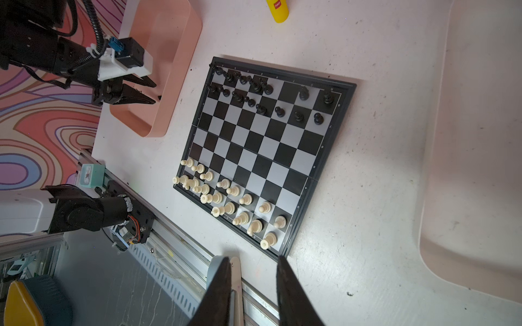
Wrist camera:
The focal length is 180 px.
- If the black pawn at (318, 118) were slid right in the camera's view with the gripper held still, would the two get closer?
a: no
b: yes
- a
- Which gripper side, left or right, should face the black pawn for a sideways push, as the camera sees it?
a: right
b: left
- a
